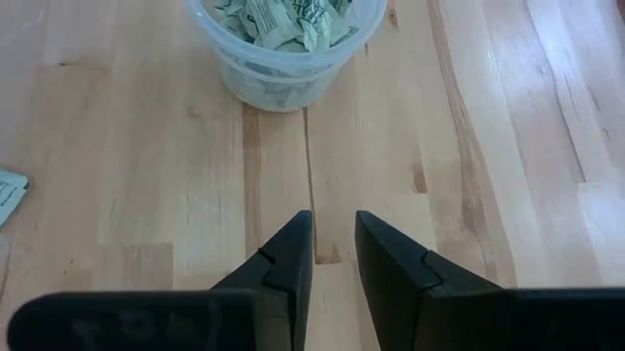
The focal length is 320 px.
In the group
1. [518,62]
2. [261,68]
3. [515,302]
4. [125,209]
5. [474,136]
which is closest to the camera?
[515,302]

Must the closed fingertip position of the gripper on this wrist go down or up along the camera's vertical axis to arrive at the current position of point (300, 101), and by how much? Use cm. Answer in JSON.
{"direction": "up", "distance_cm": 6.6}

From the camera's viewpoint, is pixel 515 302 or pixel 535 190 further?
pixel 535 190

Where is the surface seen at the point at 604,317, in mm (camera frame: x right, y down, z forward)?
(34, 17, 37)

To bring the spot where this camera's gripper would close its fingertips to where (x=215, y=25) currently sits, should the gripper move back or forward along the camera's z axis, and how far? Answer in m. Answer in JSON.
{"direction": "forward", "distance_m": 0.035}

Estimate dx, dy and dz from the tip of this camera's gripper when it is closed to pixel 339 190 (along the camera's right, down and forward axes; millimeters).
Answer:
(9, -7, 113)

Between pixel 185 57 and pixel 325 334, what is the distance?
0.694ft

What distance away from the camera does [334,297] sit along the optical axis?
20.2cm

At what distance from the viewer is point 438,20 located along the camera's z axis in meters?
0.28

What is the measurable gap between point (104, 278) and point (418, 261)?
188 mm

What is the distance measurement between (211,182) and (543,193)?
0.25 m

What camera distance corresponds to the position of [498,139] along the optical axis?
10.08 inches

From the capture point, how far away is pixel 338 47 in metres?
0.15

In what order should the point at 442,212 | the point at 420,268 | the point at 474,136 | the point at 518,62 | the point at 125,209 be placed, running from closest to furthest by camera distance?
the point at 420,268
the point at 125,209
the point at 442,212
the point at 474,136
the point at 518,62

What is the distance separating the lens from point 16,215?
0.18 meters

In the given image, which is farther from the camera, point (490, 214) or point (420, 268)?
point (490, 214)

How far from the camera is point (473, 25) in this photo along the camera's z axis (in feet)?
0.93

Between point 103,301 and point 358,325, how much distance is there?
0.629ft

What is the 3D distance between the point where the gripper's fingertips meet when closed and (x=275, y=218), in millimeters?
106

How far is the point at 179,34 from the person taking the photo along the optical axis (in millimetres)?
233

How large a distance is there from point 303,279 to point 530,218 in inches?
9.35

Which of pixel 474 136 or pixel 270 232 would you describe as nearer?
pixel 270 232

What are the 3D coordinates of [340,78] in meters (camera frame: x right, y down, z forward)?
(0.023, -0.074, 0.246)

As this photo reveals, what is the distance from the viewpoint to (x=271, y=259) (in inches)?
2.78

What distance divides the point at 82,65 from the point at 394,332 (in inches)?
9.83

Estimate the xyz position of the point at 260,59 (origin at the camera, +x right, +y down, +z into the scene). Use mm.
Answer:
(-23, -52, 146)

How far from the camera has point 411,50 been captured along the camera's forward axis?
0.870ft
